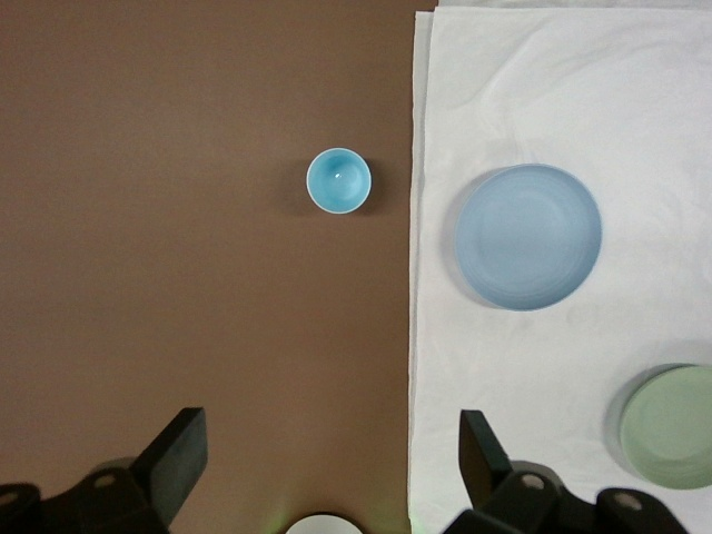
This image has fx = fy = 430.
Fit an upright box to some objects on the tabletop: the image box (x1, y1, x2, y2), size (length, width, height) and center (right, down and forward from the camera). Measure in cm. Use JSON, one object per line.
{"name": "light blue cup", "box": [306, 148, 372, 214], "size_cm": [8.2, 8.2, 2.4], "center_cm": [-2.2, -11.4, 57.8]}

